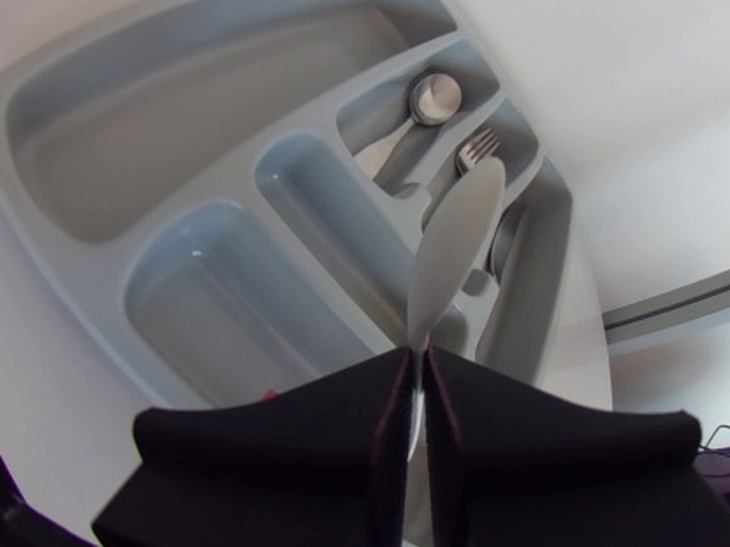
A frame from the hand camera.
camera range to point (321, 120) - 168 mm
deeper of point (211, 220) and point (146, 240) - Point (211, 220)
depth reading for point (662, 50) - 399 mm
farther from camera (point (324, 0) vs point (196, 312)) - Point (324, 0)
